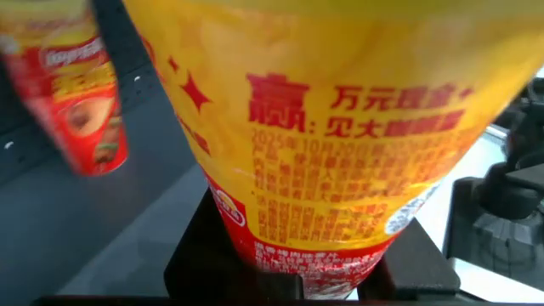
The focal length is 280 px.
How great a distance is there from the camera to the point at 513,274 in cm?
40.5

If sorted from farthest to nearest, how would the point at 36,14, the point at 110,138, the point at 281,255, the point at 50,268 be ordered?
1. the point at 110,138
2. the point at 50,268
3. the point at 36,14
4. the point at 281,255

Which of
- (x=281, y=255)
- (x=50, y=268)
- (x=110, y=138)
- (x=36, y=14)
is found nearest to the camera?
(x=281, y=255)

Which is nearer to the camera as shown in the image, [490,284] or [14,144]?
[14,144]

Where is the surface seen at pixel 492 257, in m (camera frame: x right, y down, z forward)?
(0.336, 0.157, 0.426)

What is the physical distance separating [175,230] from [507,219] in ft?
1.717

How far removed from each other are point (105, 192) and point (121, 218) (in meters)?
0.043

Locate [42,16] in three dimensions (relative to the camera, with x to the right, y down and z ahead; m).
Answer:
(-0.170, -0.102, 0.206)

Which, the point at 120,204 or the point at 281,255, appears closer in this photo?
the point at 281,255

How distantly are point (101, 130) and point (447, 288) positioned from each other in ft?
1.104

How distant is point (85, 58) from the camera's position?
25.3 cm

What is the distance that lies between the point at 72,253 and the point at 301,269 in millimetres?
295

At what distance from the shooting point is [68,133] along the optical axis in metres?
0.285

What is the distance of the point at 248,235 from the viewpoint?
0.202 ft

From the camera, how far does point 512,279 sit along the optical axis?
399 millimetres

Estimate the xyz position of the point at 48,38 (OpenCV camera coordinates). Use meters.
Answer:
(-0.178, -0.093, 0.222)

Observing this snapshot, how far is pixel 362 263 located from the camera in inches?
2.57

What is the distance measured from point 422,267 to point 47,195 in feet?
1.218

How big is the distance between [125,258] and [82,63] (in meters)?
0.190

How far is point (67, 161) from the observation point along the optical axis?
343 millimetres

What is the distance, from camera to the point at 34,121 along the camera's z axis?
30.9 centimetres

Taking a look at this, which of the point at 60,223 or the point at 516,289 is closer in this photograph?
the point at 60,223

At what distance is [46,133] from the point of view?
1.066 feet
